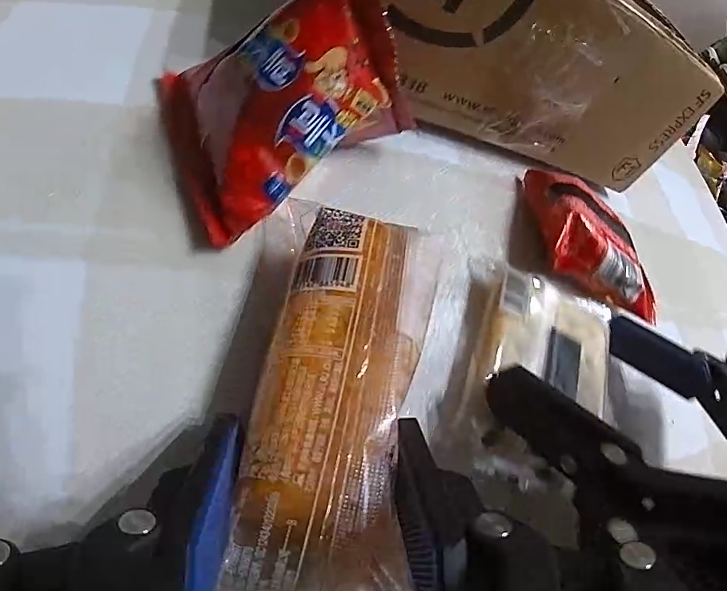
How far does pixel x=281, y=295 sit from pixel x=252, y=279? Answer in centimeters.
1.0 cm
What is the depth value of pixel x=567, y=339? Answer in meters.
0.159 m
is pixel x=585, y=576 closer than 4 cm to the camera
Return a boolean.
false
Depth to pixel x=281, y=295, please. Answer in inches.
6.1 in
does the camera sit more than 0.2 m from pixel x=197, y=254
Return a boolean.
false
